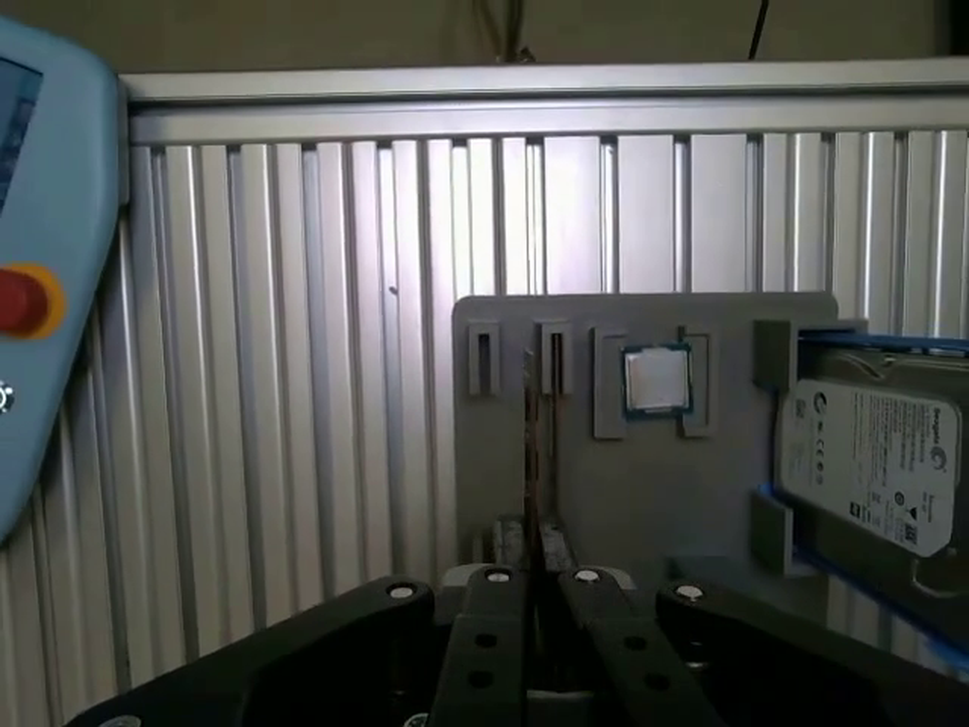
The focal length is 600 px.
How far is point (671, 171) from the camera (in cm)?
31.7
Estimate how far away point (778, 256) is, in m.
0.32
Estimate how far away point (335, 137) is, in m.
0.31
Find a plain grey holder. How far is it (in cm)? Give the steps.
Position in the image: (651, 488)
Opposite edges: (644, 295), (646, 559)
Size in the image = sqrt((646 - 644)^2 + (559 - 295)^2) = 264 px
Actual size ≈ 14.3 cm
Distance = focal length * actual size / size in the image = 600 * 14.3 / 264 = 32.5 cm
